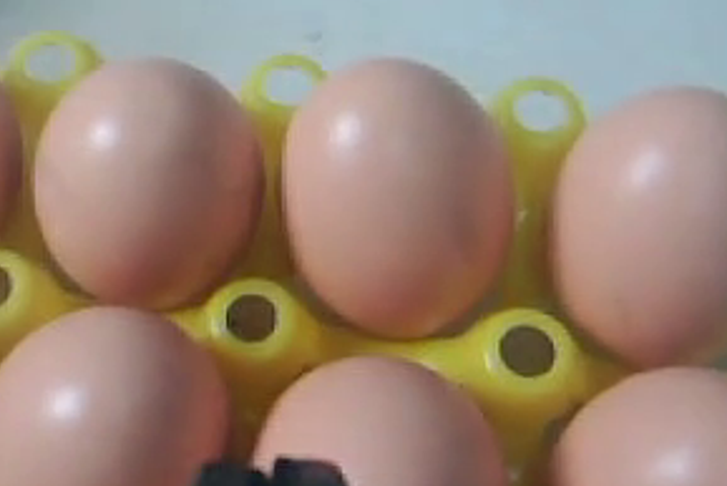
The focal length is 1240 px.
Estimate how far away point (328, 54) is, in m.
0.293
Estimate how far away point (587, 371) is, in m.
0.213
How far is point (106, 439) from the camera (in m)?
0.188
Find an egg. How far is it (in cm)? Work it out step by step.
Position in the image: (396, 169)
Endpoints: (398, 59), (398, 338)
Size in the image = 338 − 59 = 279 px
Real size ≈ 4.8 cm
Depth = focal length × real size / size in the image = 1240 × 4.8 / 279 = 21.3 cm
